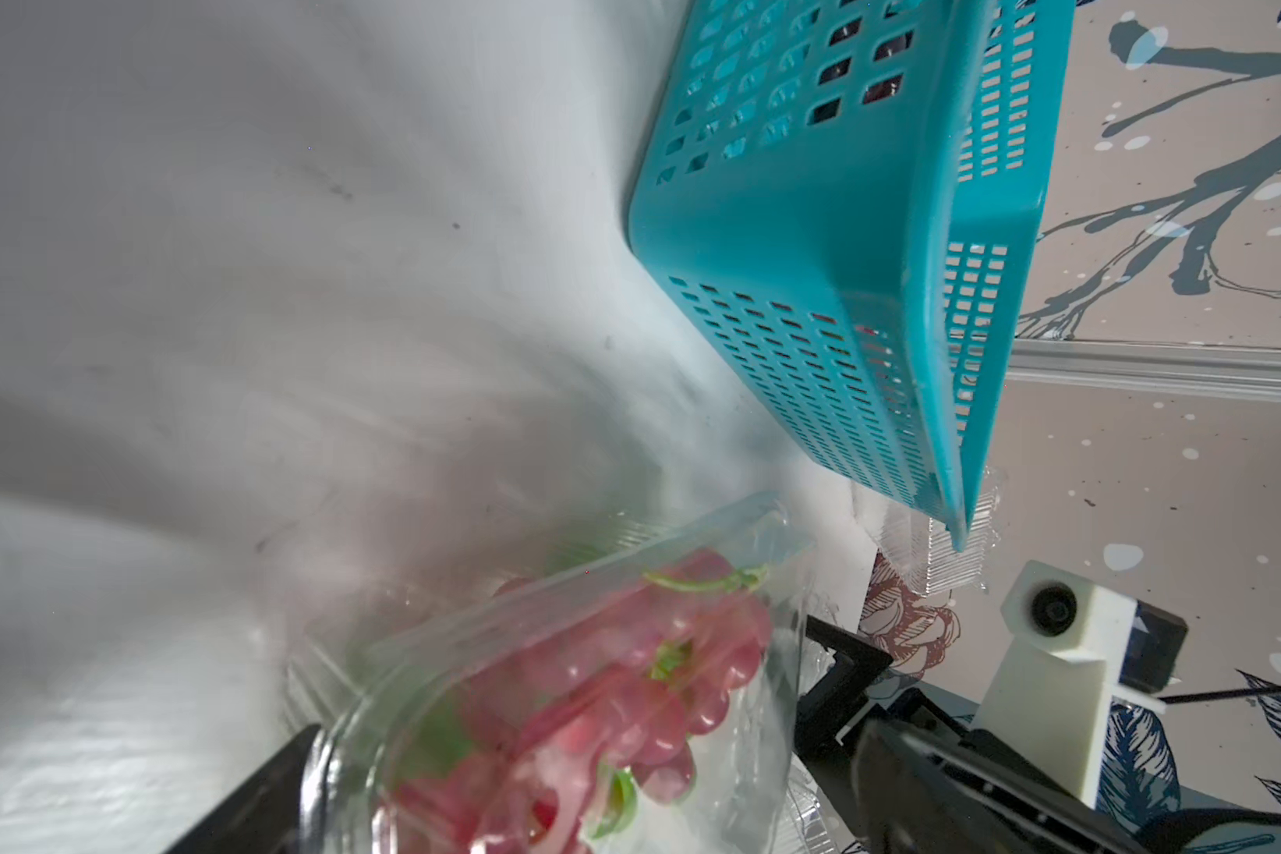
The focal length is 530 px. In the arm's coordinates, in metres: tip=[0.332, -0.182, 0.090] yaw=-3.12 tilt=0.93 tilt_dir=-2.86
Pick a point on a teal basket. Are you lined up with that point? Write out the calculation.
Teal basket: at (842, 181)
Going straight down, the gripper lands at: (374, 605)
Error right in the picture ≈ 0.074 m
Error up in the picture ≈ 0.096 m
Picture right, in the arm's axes = (cos(yaw), sin(yaw)) = (cos(-3.12), sin(-3.12)) = (-1.000, -0.022)
Picture up, in the arm's axes = (-sin(yaw), cos(yaw)) = (0.022, -1.000)
Move = error right * picture right + error up * picture up = 0.074 * (-1.000, -0.022) + 0.096 * (0.022, -1.000) = (-0.072, -0.098) m
New position = tip + move = (0.332, -0.182) + (-0.072, -0.098) = (0.260, -0.280) m
Length of the move = sqrt((-0.072)^2 + (-0.098)^2) = 0.122 m
Lined up (within 0.02 m)? 0.122 >= 0.02, so no
